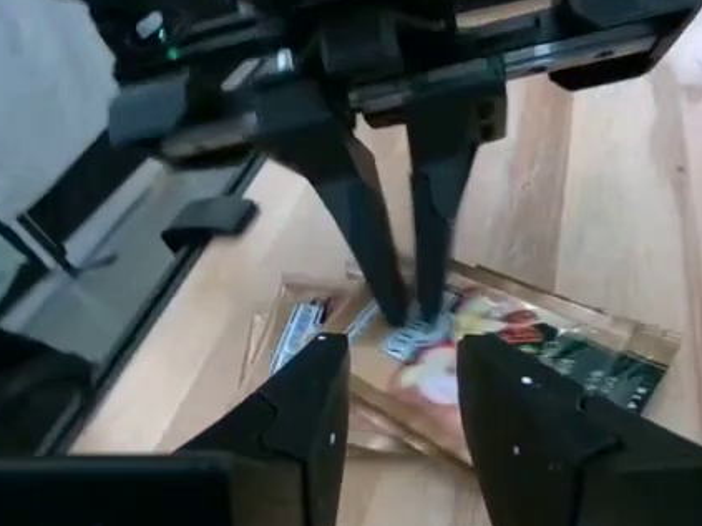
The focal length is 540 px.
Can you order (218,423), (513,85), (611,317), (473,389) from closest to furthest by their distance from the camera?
(218,423), (473,389), (611,317), (513,85)

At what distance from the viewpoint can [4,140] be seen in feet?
5.897

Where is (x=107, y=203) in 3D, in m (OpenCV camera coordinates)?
(-0.968, -0.238, 2.140)

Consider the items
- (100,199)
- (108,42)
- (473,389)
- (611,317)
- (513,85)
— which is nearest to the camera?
(473,389)

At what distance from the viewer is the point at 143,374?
0.774 ft

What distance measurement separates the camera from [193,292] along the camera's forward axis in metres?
0.262

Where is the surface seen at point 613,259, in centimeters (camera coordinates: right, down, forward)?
(9.1, -0.1, 18.6)

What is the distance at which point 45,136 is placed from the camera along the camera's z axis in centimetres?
192.1

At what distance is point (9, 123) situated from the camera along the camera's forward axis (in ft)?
5.933

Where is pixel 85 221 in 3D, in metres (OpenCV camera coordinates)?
(-1.013, -0.159, 2.057)

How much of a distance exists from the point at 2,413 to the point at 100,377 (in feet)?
0.132

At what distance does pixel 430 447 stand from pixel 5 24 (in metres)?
2.204

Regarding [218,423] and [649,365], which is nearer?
[218,423]

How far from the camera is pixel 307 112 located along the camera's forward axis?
16.4 cm

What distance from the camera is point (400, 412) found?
15.9cm

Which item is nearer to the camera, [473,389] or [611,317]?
[473,389]

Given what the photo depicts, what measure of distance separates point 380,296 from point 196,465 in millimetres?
141

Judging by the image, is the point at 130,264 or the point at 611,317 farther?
the point at 130,264

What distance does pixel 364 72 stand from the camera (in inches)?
6.28

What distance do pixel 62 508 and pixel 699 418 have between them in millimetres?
155

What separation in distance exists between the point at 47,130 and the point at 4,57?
26.4 cm

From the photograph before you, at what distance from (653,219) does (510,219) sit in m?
0.051

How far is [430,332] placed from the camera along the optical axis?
0.177 meters
